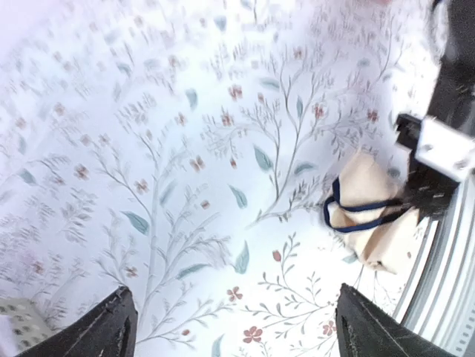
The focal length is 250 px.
Q1. Looking at the image, is the beige cloth located at x=380, y=247 situated on the gripper's left or right?
(A) right
(B) left
A1. (A) right

Q2. If the end effector travels 70 mm straight along where it's pointed, does it stop short of the beige cloth located at x=380, y=247?
(A) No
(B) Yes
A2. (B) Yes

